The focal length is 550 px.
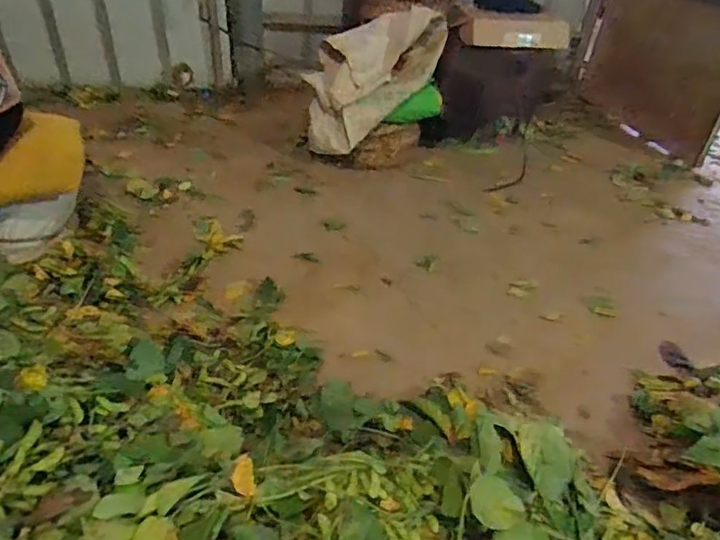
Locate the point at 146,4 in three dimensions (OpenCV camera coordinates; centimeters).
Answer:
(-71.8, -89.2, 188.7)

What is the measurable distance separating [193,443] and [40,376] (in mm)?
234

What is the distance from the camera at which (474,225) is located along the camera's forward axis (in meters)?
1.58

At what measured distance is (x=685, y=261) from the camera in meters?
1.57

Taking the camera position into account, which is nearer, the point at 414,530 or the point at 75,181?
the point at 414,530

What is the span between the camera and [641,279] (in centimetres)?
148.1

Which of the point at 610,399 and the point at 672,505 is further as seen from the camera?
the point at 610,399

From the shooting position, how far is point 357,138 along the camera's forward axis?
64.20 inches

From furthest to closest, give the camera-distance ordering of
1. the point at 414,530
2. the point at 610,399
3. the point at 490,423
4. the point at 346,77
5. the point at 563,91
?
the point at 563,91 → the point at 346,77 → the point at 610,399 → the point at 490,423 → the point at 414,530

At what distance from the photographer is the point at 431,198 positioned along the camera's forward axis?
1.91 meters

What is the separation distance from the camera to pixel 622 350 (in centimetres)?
121.6

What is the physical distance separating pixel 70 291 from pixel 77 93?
1085mm

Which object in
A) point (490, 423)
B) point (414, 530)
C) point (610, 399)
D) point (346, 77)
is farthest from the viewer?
point (346, 77)

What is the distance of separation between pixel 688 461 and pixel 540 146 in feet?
4.29

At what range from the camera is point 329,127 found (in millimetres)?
1646

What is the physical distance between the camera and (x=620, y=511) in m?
0.87

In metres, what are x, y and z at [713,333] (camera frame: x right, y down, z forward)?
(0.811, 0.147, 1.273)

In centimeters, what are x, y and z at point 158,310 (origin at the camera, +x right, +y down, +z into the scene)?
(-42.2, 8.5, 116.0)

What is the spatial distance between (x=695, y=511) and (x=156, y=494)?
2.609 ft

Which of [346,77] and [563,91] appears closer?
[346,77]

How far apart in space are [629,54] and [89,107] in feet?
6.88

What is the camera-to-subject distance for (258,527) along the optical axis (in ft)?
2.12

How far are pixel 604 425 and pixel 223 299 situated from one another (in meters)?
0.80
